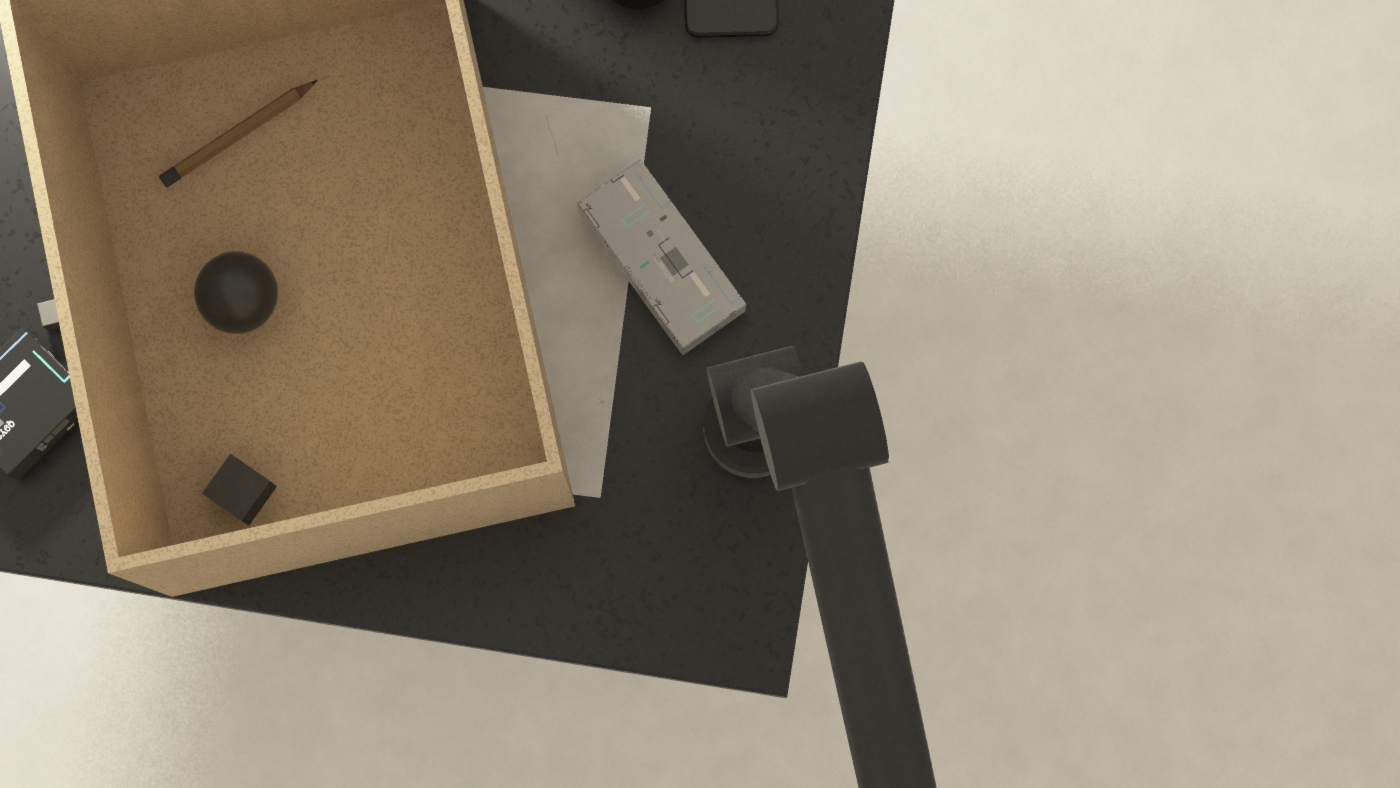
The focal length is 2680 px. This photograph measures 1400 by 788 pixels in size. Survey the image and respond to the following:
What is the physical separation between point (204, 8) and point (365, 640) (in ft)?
3.168

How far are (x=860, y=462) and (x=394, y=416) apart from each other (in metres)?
0.656

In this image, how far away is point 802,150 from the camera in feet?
6.547

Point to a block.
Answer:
(239, 489)

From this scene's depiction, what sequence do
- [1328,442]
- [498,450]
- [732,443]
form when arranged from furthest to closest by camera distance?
[1328,442], [498,450], [732,443]

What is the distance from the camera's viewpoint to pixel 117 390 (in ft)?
6.101

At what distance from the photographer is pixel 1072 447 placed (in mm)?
2741

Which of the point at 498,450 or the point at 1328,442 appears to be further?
the point at 1328,442

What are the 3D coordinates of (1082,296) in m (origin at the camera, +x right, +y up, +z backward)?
(0.395, 0.101, -2.764)

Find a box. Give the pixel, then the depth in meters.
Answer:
[31, 403], 1.932 meters

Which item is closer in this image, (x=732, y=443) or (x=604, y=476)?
(x=732, y=443)

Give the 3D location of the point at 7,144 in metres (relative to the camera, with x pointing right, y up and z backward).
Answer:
(-0.515, 0.186, -1.991)

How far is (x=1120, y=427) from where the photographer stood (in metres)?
2.744

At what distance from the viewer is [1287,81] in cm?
279.9

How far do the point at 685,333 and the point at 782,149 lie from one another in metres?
0.165

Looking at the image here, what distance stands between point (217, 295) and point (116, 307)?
0.078 meters

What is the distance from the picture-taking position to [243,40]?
1986 millimetres

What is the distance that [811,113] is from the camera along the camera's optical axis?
2000mm

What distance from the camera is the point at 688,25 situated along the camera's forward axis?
2.000 m
